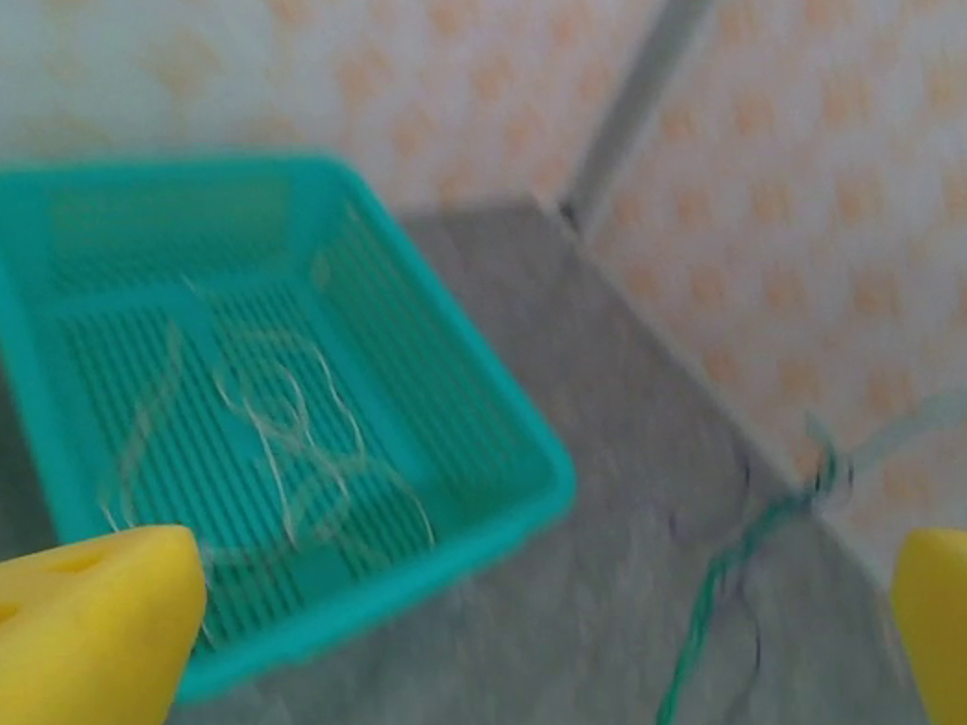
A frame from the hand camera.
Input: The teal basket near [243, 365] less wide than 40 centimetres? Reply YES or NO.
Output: YES.
